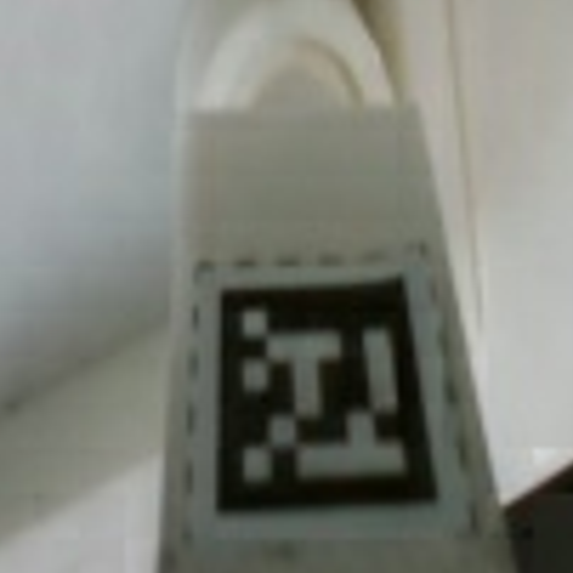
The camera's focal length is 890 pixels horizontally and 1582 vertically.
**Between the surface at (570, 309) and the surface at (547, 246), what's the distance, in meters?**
0.008 m or so.

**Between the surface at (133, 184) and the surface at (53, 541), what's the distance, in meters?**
0.038 m or so.

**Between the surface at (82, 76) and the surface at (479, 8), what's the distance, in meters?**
0.066 m or so.

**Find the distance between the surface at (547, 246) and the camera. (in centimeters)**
About 14.5 cm from the camera.

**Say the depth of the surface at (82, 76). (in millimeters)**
It's 152 mm away.

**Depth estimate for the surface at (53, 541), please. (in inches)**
It's about 5.7 in away.

